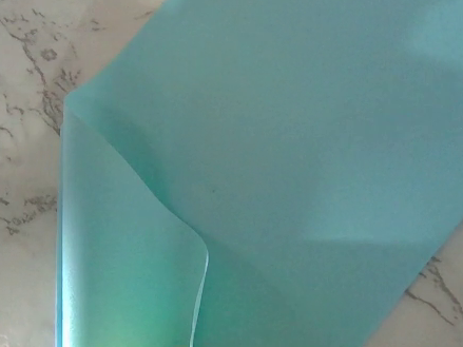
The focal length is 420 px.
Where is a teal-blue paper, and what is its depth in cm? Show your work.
Position in the image: (320, 110)
Opposite edges: (166, 2), (453, 228)
Apparent span = sqrt((453 - 166)^2 + (228 - 2)^2) = 365 px
Physical span ≈ 9.8 cm
Depth = focal length * physical span / apparent span = 420 * 9.8 / 365 = 11.3 cm
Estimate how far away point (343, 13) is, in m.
0.110
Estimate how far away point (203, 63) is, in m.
0.115
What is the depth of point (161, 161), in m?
0.111
